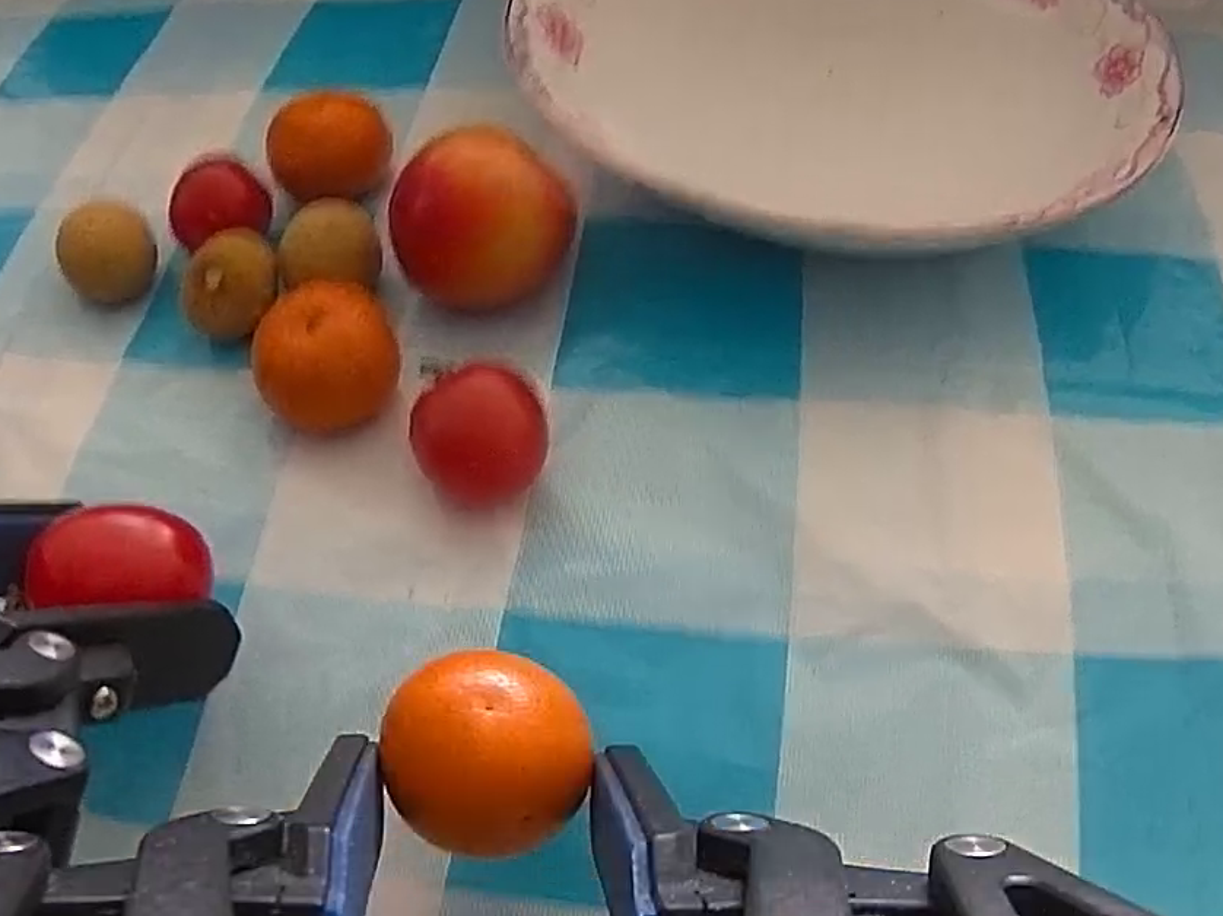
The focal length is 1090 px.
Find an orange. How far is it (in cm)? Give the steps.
Position in the image: (483, 743)
Opposite edges: (485, 651), (485, 856)
Span in the image = 856 - 651 = 205 px
Actual span ≈ 2.6 cm
Distance = focal length * actual span / span in the image = 1090 * 2.6 / 205 = 13.8 cm
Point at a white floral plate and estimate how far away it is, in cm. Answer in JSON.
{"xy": [816, 59], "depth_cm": 27.4}
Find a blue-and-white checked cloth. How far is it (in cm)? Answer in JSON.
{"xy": [1124, 546], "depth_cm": 18.8}
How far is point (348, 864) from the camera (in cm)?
10.1
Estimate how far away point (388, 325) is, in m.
0.231
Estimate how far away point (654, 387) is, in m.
0.231
